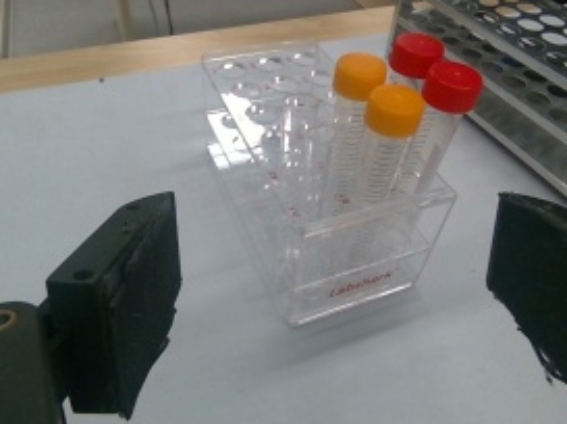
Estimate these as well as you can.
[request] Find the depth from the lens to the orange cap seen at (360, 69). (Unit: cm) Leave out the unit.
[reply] 17.7
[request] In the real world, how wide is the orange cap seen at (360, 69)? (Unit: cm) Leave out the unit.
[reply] 1.9
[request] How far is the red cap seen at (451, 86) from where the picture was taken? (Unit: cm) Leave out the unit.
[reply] 16.4
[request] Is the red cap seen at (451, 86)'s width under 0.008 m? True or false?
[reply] False
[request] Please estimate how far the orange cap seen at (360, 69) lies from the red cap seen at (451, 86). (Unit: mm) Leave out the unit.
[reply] 36
